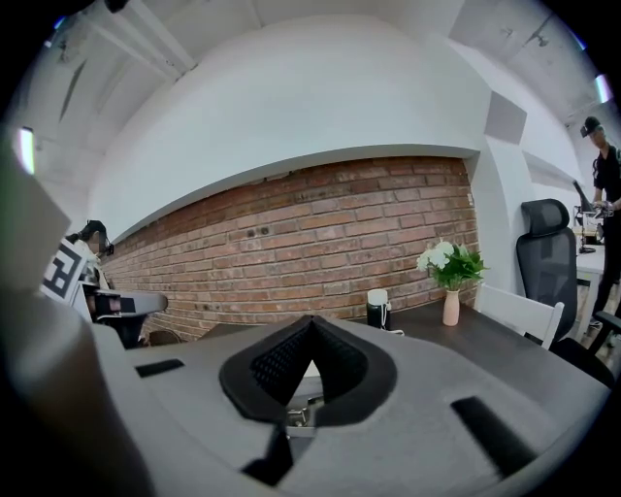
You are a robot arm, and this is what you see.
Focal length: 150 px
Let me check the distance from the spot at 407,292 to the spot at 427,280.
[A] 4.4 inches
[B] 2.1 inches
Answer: [A]
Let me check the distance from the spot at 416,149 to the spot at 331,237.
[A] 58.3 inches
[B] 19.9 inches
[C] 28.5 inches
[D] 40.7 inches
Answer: [B]
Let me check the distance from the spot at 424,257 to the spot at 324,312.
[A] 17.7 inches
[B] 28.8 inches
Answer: [A]
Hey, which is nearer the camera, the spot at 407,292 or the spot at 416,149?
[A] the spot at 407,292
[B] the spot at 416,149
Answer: [B]
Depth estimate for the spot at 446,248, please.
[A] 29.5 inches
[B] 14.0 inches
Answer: [B]
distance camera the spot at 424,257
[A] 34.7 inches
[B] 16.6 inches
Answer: [B]
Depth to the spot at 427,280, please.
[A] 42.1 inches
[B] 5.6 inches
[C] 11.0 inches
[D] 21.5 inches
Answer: [D]
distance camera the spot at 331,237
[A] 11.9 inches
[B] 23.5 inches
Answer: [B]
